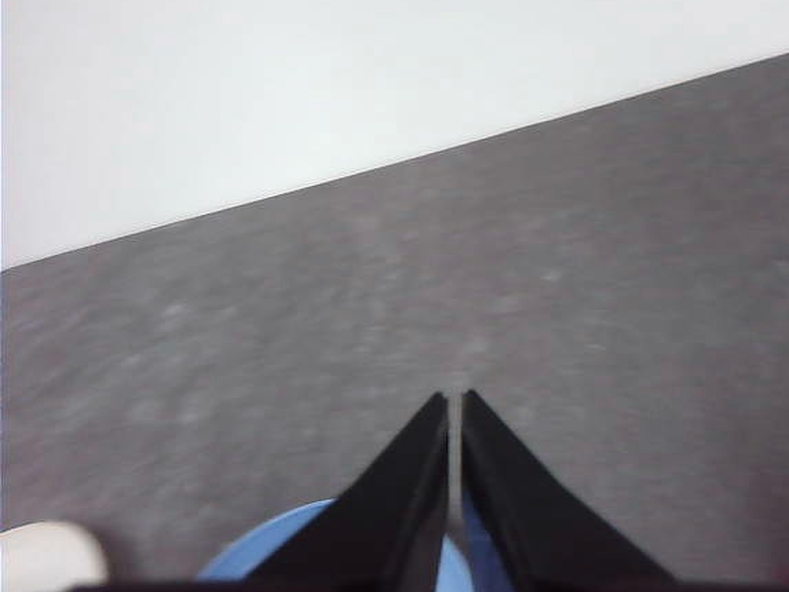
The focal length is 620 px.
Input: how much further does the gripper need to advance to be level with the white plate at pixel <47, 554>
a) 22.3 cm b) 32.7 cm
Output: a) 22.3 cm
Input: Please say distance from gripper finger tip until the blue plate at pixel <270, 565>.
a) 53.0 cm b) 5.7 cm c) 12.0 cm d) 25.3 cm
Output: b) 5.7 cm
Input: left or right to line up w/ the white plate at pixel <47, 554>?
a) right b) left
Output: b) left
